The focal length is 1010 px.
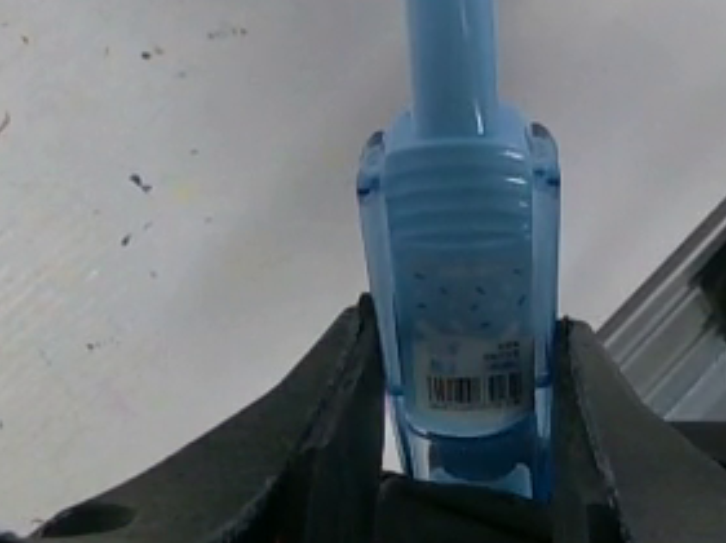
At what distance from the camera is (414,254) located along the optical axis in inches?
5.38

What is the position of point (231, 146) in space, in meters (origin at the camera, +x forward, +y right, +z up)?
(0.270, -0.033, 0.033)

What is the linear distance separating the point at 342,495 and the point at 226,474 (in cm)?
1.6

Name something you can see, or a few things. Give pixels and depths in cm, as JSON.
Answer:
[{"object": "light-blue marker", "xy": [456, 195], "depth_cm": 13.2}]

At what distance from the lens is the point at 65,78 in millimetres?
241

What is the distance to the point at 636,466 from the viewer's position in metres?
0.088

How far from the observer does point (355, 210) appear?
300mm

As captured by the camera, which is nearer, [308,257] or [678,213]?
[308,257]

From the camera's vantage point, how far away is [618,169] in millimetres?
349

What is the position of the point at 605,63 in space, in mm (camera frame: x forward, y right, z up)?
(322, 80, 68)

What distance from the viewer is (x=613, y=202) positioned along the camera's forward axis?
1.167 ft

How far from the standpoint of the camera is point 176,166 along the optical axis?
265mm

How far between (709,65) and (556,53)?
74 mm

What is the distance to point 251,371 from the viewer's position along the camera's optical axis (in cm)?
31.0

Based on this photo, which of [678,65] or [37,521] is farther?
[678,65]

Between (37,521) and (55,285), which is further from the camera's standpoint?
(37,521)

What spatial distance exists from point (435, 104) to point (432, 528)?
0.065 metres

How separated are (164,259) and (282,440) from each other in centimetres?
18.6
